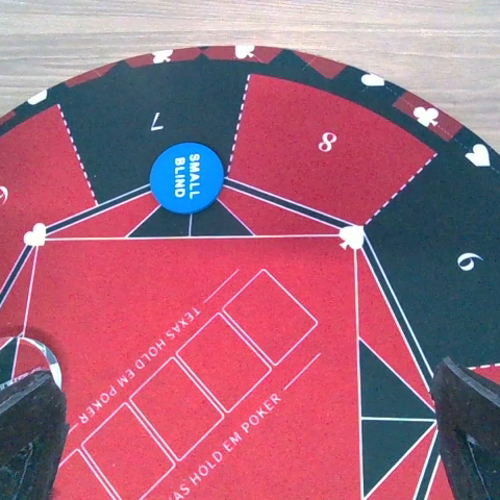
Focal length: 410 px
- Not the length, the width: how wide is the blue round disc at pixel (x=188, y=172), in cm? Round it. Write numbers in words.
- five centimetres
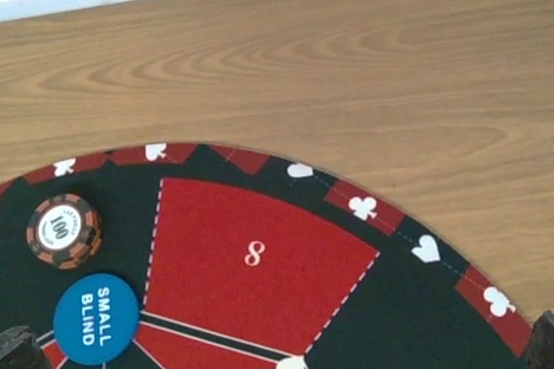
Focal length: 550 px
- Not the length, the width: how wide is the blue small-blind disc at pixel (x=97, y=311), in cm? Round it. Write numbers in words.
- five centimetres
